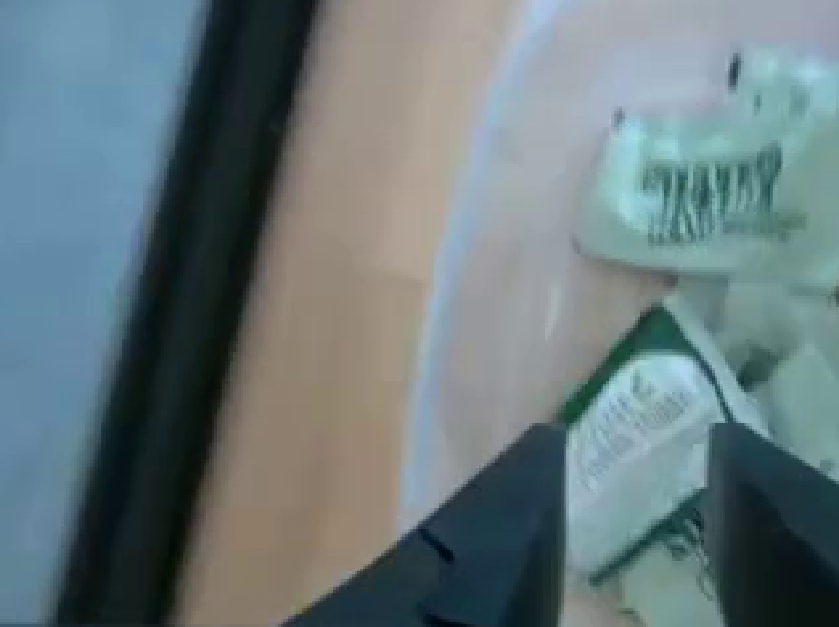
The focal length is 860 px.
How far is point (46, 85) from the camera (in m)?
1.11
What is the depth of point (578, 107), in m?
0.22
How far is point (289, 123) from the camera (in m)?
0.23
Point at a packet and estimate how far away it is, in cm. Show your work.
Pixel: (639, 414)
Edge pixels: (582, 386), (689, 499)
Size in pixels = sqrt((689 - 582)^2 + (499 - 386)^2) = 156 px
Real size: about 3.5 cm
Distance = focal length * real size / size in pixels = 860 * 3.5 / 156 = 19.3 cm
